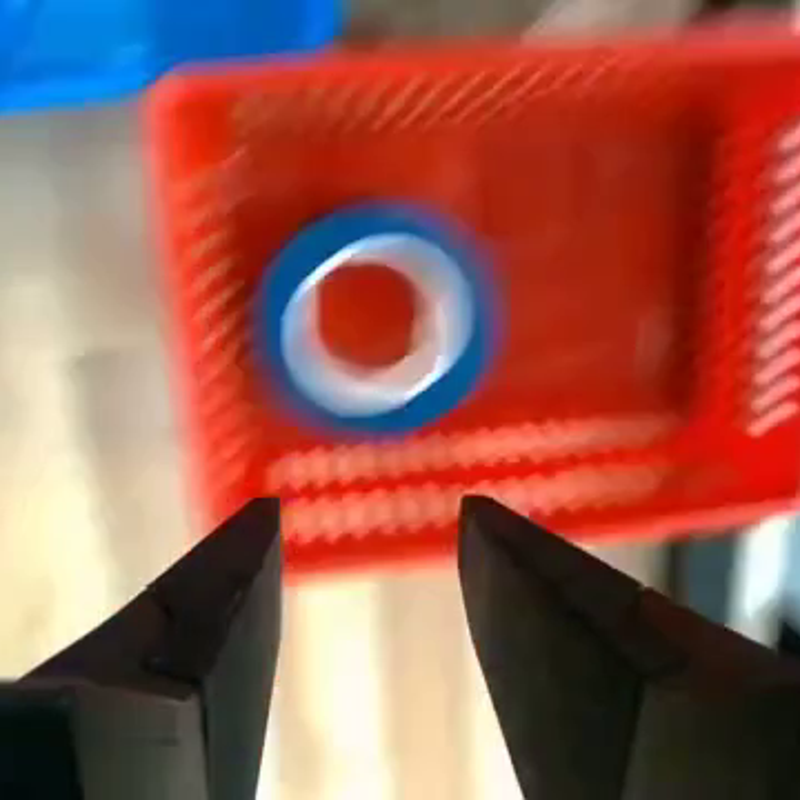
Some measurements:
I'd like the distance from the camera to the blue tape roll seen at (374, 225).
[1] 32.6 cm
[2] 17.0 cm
[2]
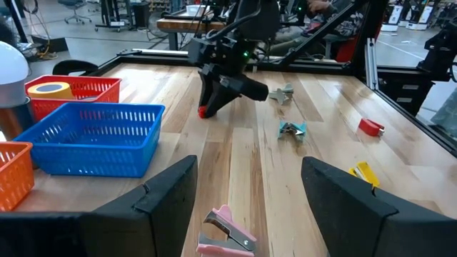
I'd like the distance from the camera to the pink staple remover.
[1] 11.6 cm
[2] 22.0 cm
[2]
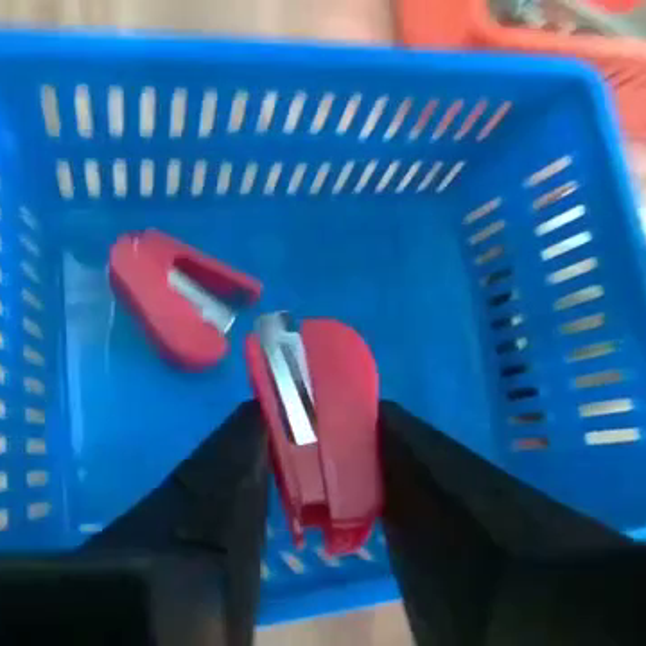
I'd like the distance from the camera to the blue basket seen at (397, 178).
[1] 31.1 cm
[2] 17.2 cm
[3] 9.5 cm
[2]
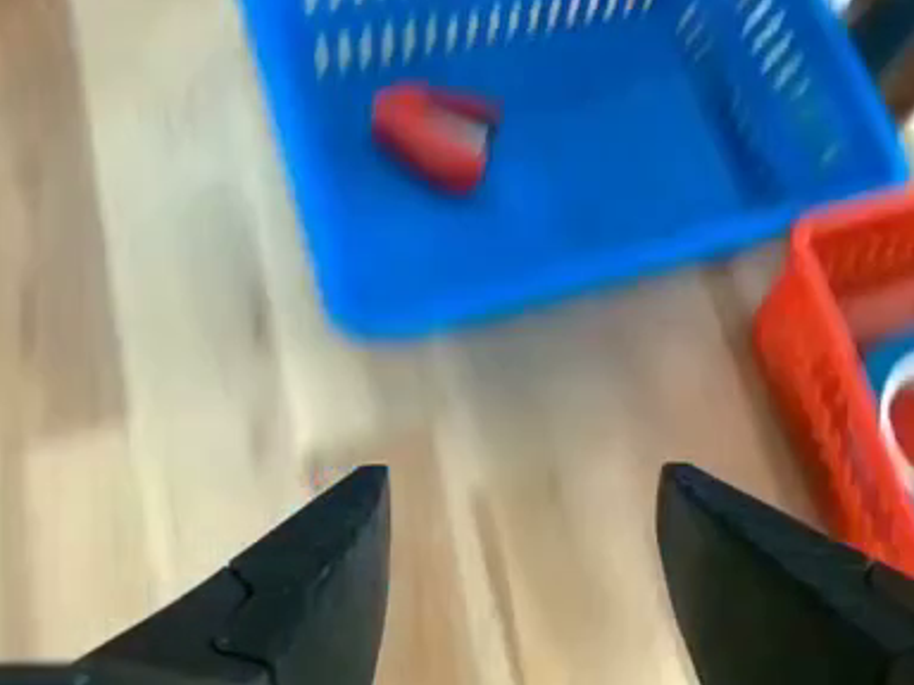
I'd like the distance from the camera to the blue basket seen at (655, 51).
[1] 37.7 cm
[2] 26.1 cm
[2]
